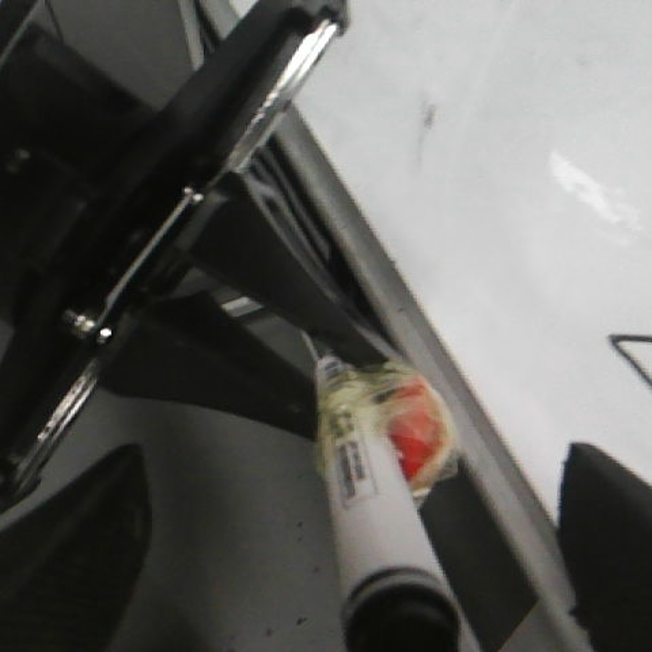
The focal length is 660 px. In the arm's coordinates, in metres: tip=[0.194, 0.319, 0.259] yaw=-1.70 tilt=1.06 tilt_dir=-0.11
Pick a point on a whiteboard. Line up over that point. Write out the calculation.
Whiteboard: pixel (565, 169)
Spot straight below the gripper: (367, 492)
Offset right in the picture ~ 0.079 m
Offset up in the picture ~ 0.157 m
Picture right, in the arm's axes = (cos(yaw), sin(yaw)) = (cos(-1.70), sin(-1.70)) = (-0.129, -0.992)
Picture up, in the arm's axes = (-sin(yaw), cos(yaw)) = (0.992, -0.129)
Move = offset right * picture right + offset up * picture up = 0.079 * (-0.129, -0.992) + 0.157 * (0.992, -0.129) = (0.146, -0.099) m
New position = tip + move = (0.194, 0.319) + (0.146, -0.099) = (0.340, 0.220) m
Length of the move = sqrt(0.146**2 + (-0.099)**2) = 0.176 m
Already lined up (within 0.02 m)? 0.176 >= 0.02, so no
